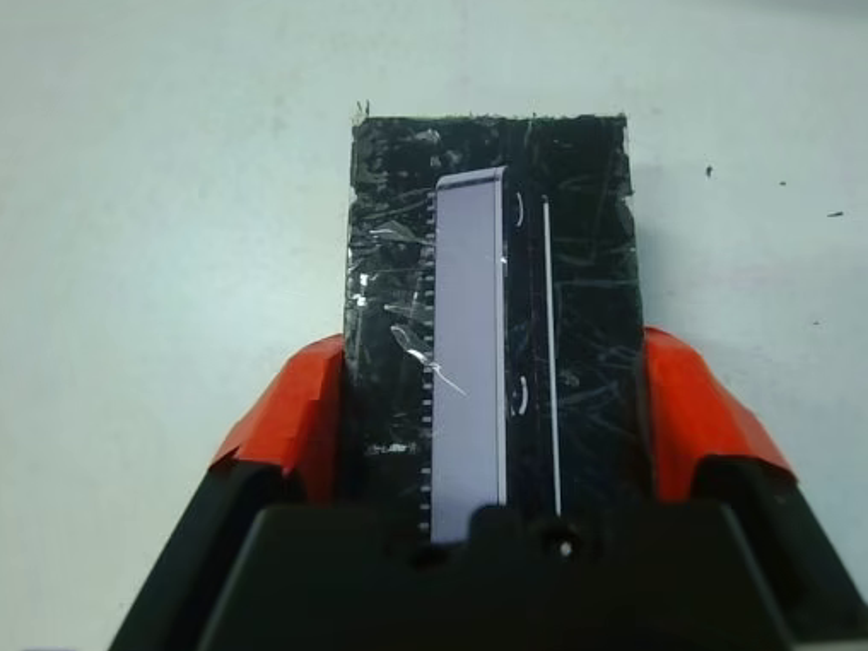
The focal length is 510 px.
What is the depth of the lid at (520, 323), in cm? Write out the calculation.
True span ≈ 6.1 cm
Opposite edges: (345, 333), (640, 317)
Span in pixels = √((640 - 345)² + (333 - 317)²) = 295 px
Distance from the camera = focal length · true span / span in pixels = 510 · 6.1 / 295 = 10.5 cm
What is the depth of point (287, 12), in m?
0.152
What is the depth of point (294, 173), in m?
0.138
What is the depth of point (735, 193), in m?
0.125
